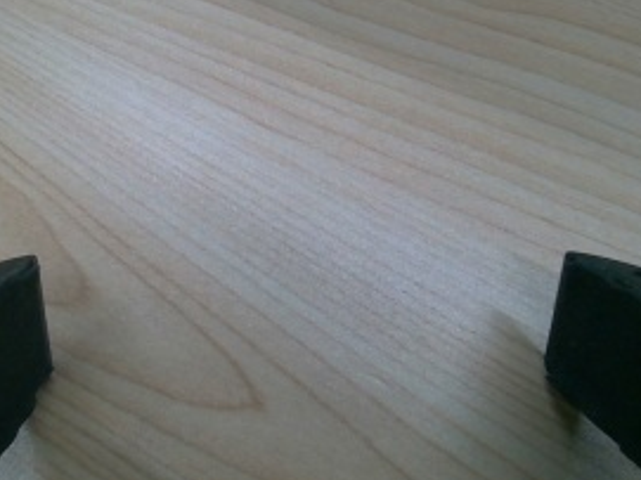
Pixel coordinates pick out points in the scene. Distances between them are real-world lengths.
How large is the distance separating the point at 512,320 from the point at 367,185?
1.81 inches

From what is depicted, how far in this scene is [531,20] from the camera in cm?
16.9

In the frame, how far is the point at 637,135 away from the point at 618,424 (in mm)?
100

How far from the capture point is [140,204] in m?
0.124

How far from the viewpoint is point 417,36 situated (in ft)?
0.528

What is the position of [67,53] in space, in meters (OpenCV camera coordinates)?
(-0.075, -0.056, 0.144)

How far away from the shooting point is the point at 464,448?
0.359 ft

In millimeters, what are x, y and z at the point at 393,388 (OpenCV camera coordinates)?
(15, 32, 113)

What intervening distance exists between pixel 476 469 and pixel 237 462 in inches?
1.87

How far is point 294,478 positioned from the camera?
0.335 feet

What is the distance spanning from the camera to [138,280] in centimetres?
11.6

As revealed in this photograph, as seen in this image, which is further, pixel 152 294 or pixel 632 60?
pixel 632 60

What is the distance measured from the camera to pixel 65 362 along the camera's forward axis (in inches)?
4.15

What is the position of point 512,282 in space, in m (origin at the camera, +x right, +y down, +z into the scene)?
(0.044, 0.010, 0.127)

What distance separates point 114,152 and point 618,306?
0.114 meters

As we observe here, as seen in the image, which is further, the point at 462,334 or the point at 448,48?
the point at 448,48

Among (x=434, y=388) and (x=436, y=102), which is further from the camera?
(x=436, y=102)

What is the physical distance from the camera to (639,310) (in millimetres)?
76

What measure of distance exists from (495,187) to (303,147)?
0.165 feet

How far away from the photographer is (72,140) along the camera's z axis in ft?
0.428

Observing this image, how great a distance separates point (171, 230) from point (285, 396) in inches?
1.87
